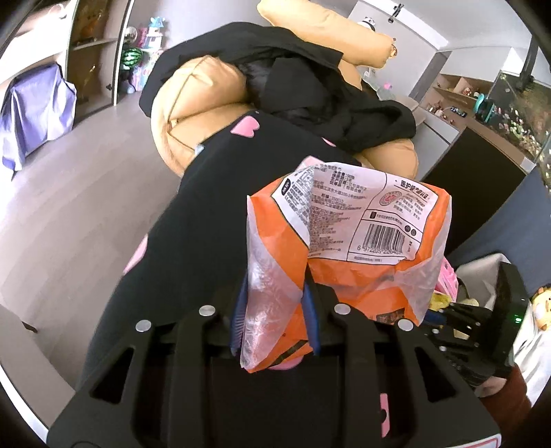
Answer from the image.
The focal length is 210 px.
**Question:** Would the point at (259, 60) be more than 30 cm from the camera in this shot? Answer yes or no.
**Answer:** Yes

**Question:** Which is closest to the camera between the point at (314, 97) and the point at (291, 223)?
**Answer:** The point at (291, 223)

**Question:** So how far is the point at (129, 117) from the point at (130, 197)? (Unit: cm) Round it.
**Answer:** ~76 cm

**Question:** how far away is the point at (129, 117) from the camera in this shot
(Unit: cm) Round it.
**Answer:** ~103 cm

**Question:** depth from camera for the point at (130, 197)
(Unit: cm) Round it.
**Answer:** ~72 cm

**Question:** When you look at this picture and think about how far things are from the camera, which would you say is nearer, the point at (219, 250) or the point at (347, 122)?
**Answer:** The point at (219, 250)

